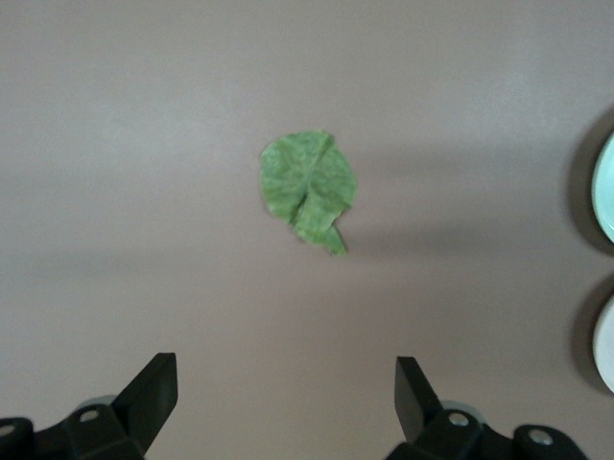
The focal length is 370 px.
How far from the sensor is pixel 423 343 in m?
0.48

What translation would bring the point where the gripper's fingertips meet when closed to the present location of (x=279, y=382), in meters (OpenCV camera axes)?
(-0.030, 0.135, 0.327)

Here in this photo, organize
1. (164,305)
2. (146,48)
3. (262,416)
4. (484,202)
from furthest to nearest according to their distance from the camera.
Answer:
(262,416) → (164,305) → (484,202) → (146,48)

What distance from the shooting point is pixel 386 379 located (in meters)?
0.49

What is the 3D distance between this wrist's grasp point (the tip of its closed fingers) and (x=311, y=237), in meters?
0.28

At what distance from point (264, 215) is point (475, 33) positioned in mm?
306

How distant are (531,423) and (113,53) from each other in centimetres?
69.8

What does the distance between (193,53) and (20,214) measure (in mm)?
281

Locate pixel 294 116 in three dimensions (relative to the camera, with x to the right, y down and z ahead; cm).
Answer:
(-1.8, -13.2, 41.5)

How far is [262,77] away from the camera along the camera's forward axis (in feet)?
1.33

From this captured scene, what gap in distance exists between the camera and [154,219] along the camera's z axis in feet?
1.45

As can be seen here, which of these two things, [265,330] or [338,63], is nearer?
[338,63]

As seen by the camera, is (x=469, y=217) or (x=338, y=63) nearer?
(x=338, y=63)

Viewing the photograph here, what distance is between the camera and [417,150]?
1.392 ft

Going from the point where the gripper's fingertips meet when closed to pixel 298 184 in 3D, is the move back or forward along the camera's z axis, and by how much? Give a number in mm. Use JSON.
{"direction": "forward", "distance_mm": 265}

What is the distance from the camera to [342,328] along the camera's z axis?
47.3 cm

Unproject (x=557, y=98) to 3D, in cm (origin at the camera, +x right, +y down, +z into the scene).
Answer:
(27.7, -15.2, 41.1)

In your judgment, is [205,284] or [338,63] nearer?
[338,63]

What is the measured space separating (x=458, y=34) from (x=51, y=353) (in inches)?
24.63

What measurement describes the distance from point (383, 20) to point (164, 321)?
1.431ft

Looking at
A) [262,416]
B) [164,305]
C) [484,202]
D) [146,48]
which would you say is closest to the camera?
[146,48]

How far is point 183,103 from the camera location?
1.351 ft

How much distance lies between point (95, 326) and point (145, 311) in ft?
0.23

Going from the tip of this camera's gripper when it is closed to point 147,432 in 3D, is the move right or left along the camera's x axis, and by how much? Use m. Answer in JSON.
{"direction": "left", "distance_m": 0.045}

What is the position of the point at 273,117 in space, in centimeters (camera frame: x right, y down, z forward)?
(-4.1, -13.1, 41.6)

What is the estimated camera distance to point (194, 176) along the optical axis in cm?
43.0

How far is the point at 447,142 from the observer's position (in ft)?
1.39
